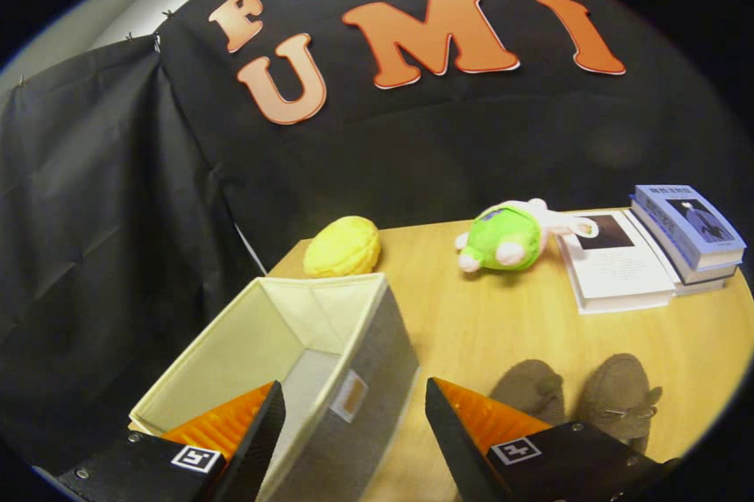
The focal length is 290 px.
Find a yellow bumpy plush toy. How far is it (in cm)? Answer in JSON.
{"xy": [341, 254], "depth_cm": 52.7}
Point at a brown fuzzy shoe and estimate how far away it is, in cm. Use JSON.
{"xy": [531, 391], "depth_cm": 25.3}
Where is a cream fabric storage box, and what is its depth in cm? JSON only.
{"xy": [310, 334], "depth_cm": 38.7}
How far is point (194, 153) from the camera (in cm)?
85.0
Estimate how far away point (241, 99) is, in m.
0.72
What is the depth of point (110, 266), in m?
0.68
